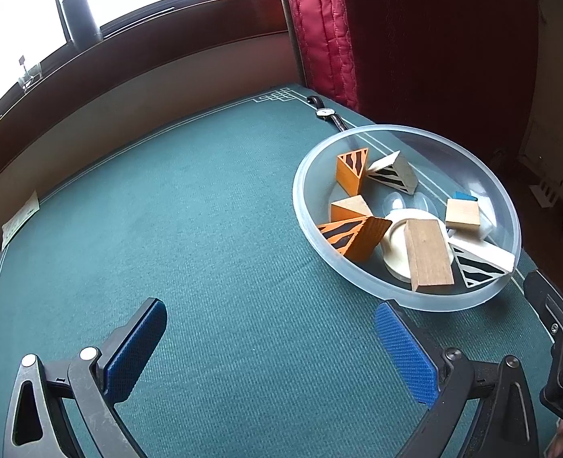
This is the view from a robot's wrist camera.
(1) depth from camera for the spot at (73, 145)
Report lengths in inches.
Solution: The camera is 15.1 inches from the spot at (73, 145).
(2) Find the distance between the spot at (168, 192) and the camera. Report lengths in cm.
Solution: About 28.8 centimetres from the camera.
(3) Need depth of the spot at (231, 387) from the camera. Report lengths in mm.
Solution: Roughly 143 millimetres from the viewpoint.
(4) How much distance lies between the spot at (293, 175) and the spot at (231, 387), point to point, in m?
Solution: approx 0.220 metres
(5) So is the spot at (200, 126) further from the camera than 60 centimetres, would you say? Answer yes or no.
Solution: no
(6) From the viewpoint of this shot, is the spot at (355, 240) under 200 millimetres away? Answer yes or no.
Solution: yes
